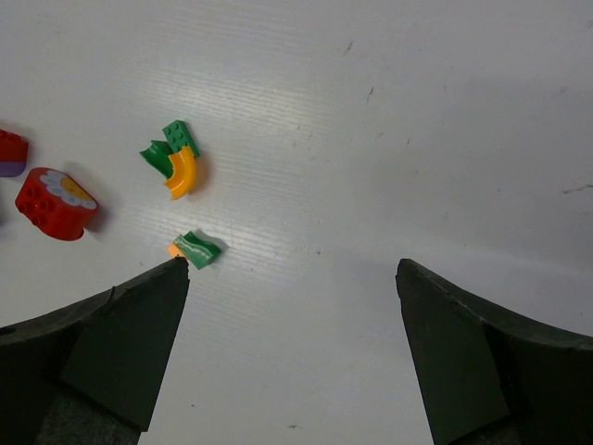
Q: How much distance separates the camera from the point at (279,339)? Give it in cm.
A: roughly 30.2 cm
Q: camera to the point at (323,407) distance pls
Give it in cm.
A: roughly 30.1 cm
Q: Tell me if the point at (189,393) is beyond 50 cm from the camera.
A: no
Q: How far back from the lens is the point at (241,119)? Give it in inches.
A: roughly 11.1 in
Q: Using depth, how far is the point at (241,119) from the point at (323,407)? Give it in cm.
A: roughly 24.4 cm
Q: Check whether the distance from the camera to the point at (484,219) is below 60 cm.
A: yes
